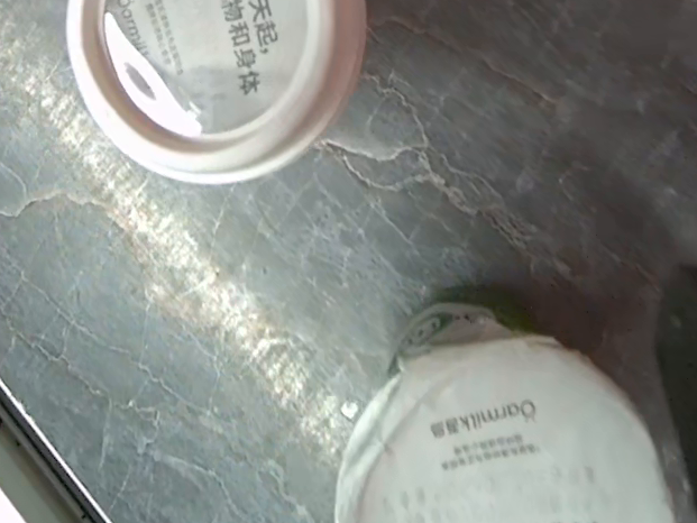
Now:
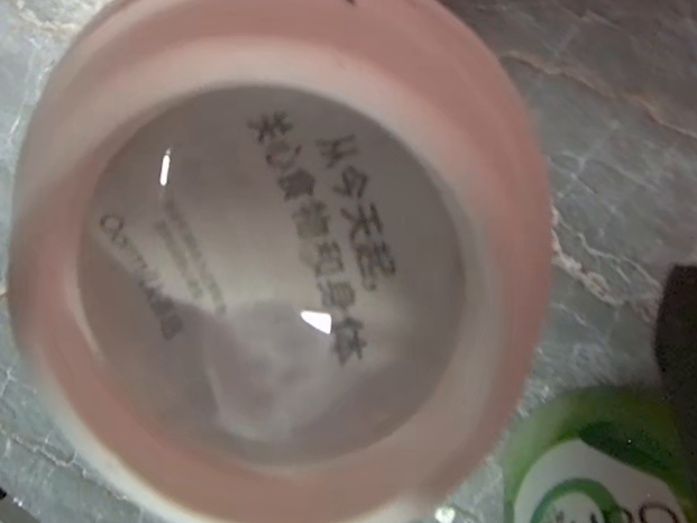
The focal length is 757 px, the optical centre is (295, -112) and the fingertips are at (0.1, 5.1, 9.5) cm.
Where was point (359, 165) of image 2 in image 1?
out of view
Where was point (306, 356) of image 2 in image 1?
[224, 88]
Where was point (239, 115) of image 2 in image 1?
out of view
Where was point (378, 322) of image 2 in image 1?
[266, 70]
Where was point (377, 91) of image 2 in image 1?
out of view
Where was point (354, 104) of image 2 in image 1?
out of view
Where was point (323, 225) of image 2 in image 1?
[239, 12]
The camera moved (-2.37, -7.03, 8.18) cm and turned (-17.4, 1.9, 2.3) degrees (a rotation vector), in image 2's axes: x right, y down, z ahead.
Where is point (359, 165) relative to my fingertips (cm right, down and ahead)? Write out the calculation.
In image 1: out of view, so can't triangulate
Depth ≈ 9.8 cm
Right of the camera ≈ 0.8 cm
Down from the camera ≈ 3.3 cm
From the fingertips = (right, down, depth) − fingertips = (0.8, 3.3, 9.8) − (0.1, 5.1, 9.5) = (0.7, -1.8, 0.3) cm
Between the fingers? maybe
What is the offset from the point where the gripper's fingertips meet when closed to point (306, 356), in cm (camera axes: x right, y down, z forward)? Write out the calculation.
In image 1: (224, 88)
Lens distortion: small
Without the rotation = (224, 88) rotated by (17.4, -1.9, -2.3) degrees = (204, -143)
Shift in y = -143 − 356 = -499 px
Pixels from centre = -143 − (-112) = -31 px
Depth = (focal length × move down − pixels from centre × move ahead) ÷ shift = (757 × (-7.03) − (-31) × 8.18) ÷ (-499) = (-5321.71 − (-253.58)) ÷ (-499) = -5068.13 ÷ (-499) = 10.2 cm
Right of the camera ≈ 0.1 cm
Down from the camera ≈ 5.9 cm
From the fingertips = (right, down, depth) − fingertips = (0.1, 5.9, 10.2) − (0.1, 5.1, 9.5) = (0.0, 0.8, 0.7) cm
Between the fingers? maybe
